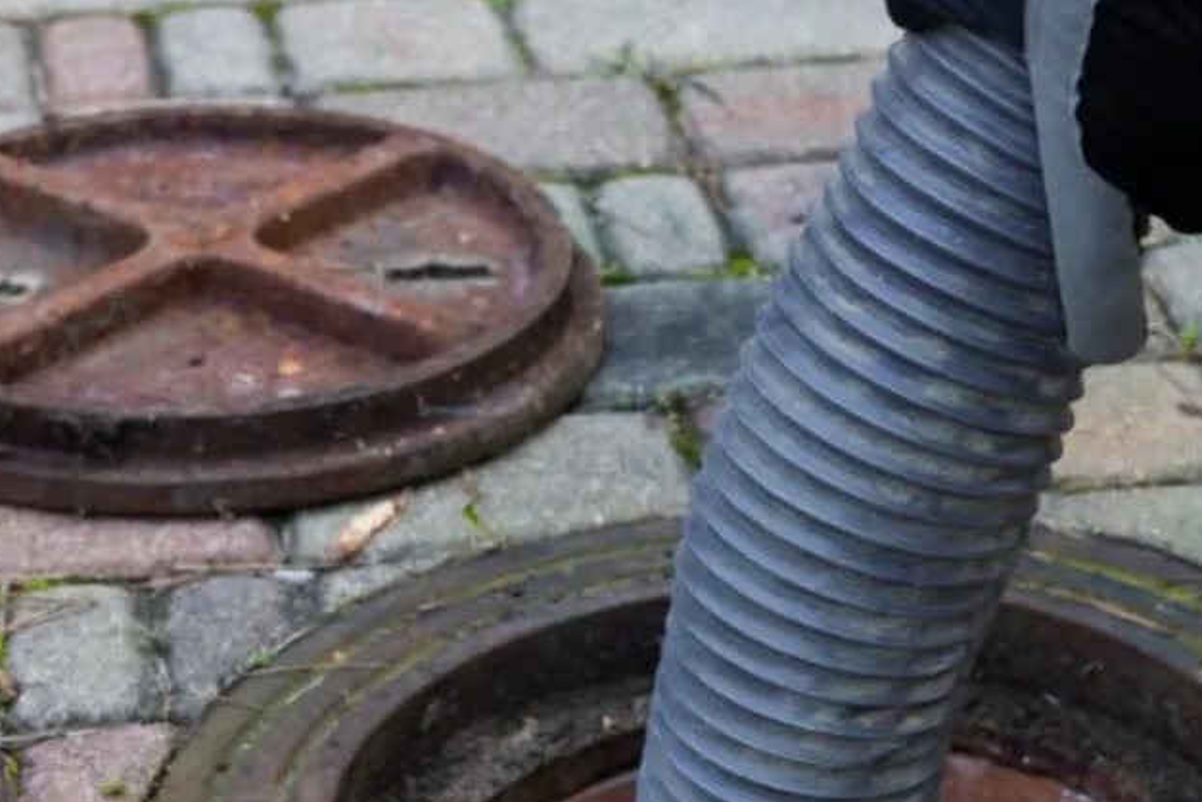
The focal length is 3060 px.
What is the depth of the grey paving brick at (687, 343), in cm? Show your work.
Edge pixels: (606, 294), (767, 294)
Real size ≈ 21.0 cm
Size in pixels = 767 − 606 = 161 px
Depth = focal length × real size ÷ size in pixels = 3060 × 21.0 ÷ 161 = 399.1 cm
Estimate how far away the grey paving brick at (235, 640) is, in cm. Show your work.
Edge pixels: (172, 690), (314, 579)
Real size ≈ 20.2 cm
Size in pixels = √((314 − 172)² + (690 − 579)²) = 180 px
Depth = focal length × real size ÷ size in pixels = 3060 × 20.2 ÷ 180 = 343.4 cm
